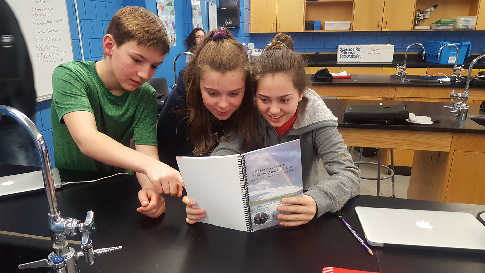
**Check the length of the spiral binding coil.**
Approx. 0.20 metres.

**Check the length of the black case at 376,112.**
Approx. 0.39 metres.

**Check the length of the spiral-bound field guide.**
Approx. 0.31 metres.

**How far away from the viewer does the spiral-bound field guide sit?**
Approx. 1.02 metres.

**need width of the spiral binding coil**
Approx. 0.02 metres.

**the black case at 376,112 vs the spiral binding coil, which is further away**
The black case.

